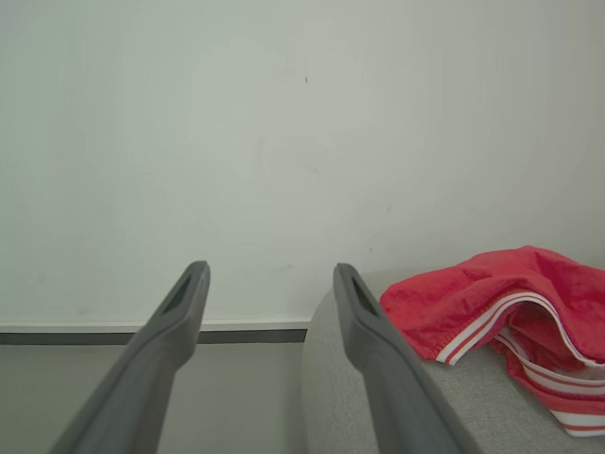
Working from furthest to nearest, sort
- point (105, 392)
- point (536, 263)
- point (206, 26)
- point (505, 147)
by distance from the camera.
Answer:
1. point (505, 147)
2. point (206, 26)
3. point (536, 263)
4. point (105, 392)

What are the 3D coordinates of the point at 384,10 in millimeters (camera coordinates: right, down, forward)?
(133, -354, 551)

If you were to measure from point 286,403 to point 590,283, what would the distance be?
0.556 meters

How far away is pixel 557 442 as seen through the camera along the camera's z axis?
0.214 meters

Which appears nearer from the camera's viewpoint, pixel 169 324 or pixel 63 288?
pixel 169 324

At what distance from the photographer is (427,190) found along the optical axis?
672 mm

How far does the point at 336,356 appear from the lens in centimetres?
35.6

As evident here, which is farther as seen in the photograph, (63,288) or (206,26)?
(63,288)

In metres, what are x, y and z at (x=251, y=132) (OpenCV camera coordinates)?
(-0.097, -0.176, 0.601)

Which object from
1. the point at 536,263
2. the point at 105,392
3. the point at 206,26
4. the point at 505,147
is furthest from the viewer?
the point at 505,147

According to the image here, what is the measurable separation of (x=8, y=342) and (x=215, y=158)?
74.0 centimetres

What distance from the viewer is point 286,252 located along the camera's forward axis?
2.297 ft

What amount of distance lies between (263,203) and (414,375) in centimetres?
60.0

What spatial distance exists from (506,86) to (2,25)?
2.905 feet

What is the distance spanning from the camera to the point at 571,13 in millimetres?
570

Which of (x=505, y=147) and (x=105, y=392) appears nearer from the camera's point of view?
(x=105, y=392)

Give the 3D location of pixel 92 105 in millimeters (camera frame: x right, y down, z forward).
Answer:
(-383, -223, 558)

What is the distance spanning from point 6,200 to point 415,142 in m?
0.834

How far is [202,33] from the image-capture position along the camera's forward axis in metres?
0.538

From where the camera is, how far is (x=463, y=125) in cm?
62.9

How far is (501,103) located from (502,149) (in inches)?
3.36

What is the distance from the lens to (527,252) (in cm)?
31.0

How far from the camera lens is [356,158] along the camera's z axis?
0.637 m
